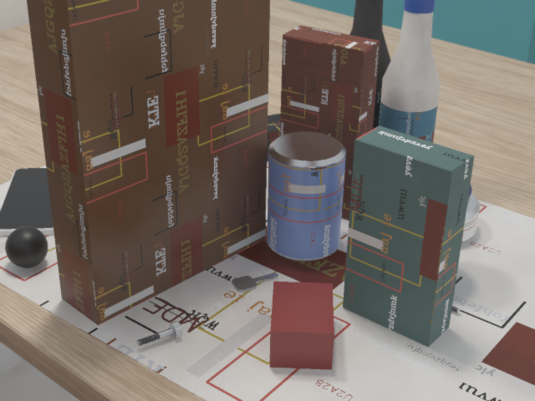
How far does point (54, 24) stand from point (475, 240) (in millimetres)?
482

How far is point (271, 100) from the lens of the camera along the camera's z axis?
121.8 centimetres

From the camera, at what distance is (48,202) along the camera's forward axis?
0.933 m

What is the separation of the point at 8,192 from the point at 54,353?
284 mm

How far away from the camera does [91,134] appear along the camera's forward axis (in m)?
0.678

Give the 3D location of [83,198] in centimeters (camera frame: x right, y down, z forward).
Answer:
(-14.9, -0.2, 70.0)

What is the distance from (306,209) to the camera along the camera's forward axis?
82.2 cm

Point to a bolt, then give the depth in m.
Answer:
(171, 331), 0.739 m

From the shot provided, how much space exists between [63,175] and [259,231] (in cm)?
23.7

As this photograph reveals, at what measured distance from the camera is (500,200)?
973 mm

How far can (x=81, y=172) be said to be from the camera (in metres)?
0.688

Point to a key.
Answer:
[251, 282]

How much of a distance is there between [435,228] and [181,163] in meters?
0.227

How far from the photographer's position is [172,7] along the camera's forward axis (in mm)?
691

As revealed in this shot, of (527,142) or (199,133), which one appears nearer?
(199,133)

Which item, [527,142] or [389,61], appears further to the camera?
[527,142]

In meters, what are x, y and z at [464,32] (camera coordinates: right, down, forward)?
(0.471, -0.401, 2.076)

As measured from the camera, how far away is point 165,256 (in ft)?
2.591

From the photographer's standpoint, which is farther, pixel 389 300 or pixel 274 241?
pixel 274 241
